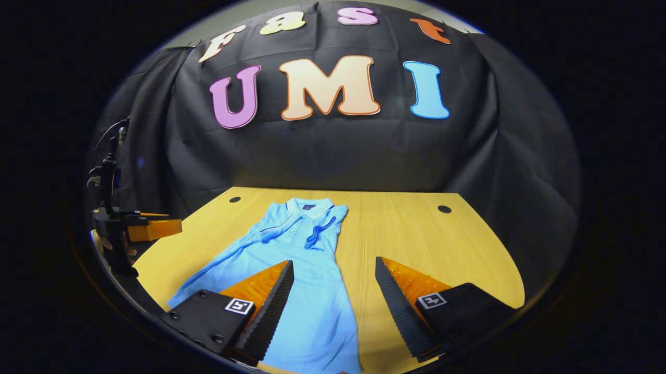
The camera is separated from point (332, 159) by 62 centimetres.
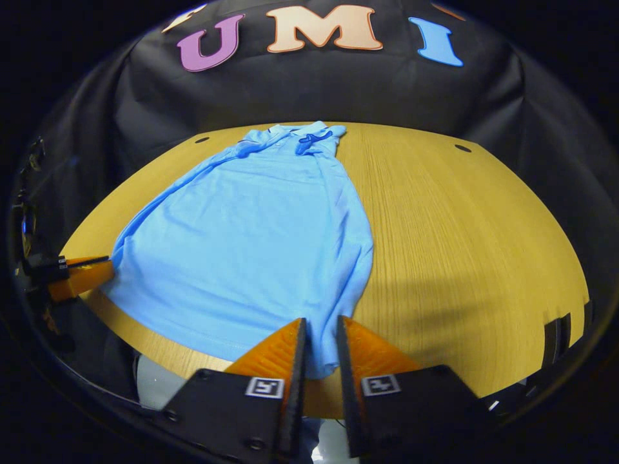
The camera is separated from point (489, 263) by 17 centimetres.
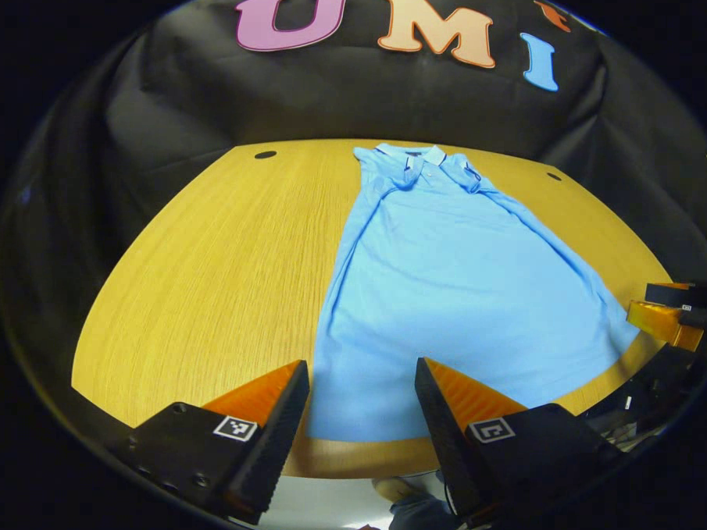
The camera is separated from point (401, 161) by 46 centimetres.
